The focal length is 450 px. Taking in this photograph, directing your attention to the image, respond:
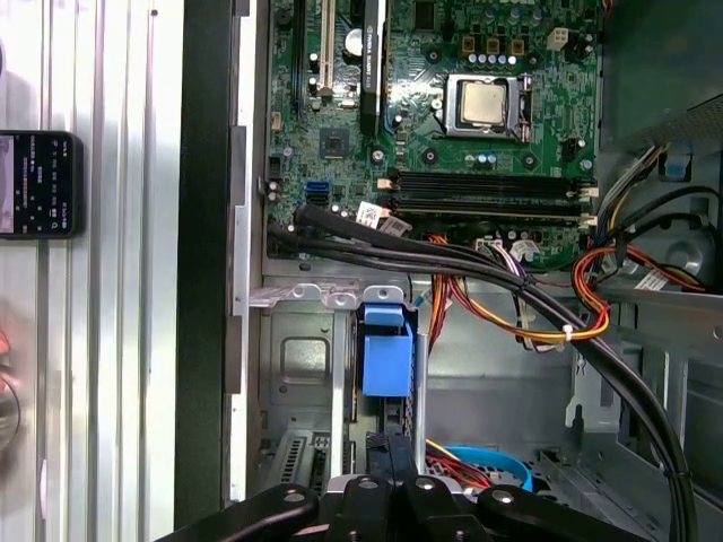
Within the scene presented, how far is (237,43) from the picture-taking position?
177 millimetres

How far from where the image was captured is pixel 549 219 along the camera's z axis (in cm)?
32.2

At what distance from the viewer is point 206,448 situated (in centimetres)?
17.4

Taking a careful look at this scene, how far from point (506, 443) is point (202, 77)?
1.083 ft

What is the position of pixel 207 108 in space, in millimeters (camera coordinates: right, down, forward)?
(-60, -65, 172)

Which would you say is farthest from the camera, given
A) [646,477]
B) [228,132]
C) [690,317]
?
[646,477]

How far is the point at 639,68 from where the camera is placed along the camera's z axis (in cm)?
29.8

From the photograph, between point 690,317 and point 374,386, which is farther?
point 690,317

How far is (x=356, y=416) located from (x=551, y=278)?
0.215m

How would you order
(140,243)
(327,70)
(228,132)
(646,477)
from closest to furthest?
1. (228,132)
2. (646,477)
3. (327,70)
4. (140,243)

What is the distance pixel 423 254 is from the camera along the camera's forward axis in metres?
0.263

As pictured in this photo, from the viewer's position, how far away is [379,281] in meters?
0.337

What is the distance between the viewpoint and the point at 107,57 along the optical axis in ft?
1.113

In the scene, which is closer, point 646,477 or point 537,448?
point 646,477

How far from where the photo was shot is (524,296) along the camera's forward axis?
0.898 ft

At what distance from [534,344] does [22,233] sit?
38.0cm

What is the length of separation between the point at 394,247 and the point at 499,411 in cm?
17.8

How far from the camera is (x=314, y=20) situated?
0.323m

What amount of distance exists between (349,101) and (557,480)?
12.20 inches

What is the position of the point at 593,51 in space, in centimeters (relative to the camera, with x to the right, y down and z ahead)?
(17.5, -17.0, 33.4)

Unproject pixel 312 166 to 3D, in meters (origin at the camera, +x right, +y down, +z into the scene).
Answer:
(-0.036, -0.081, 0.328)

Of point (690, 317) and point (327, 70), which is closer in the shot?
point (690, 317)

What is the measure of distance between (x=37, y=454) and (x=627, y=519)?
42.2cm
